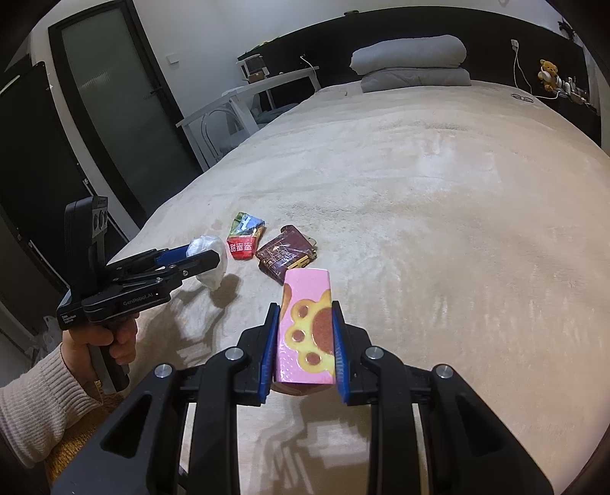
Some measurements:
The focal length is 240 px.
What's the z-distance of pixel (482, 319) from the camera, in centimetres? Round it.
Approximately 15 cm.

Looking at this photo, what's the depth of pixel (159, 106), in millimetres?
Looks like 1124 mm.

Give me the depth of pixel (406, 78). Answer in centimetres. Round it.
Approximately 88 cm.

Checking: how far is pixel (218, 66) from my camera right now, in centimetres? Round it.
It's 141 cm away.

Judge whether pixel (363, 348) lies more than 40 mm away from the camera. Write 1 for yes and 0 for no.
1

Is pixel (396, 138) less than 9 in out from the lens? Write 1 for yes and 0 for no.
0

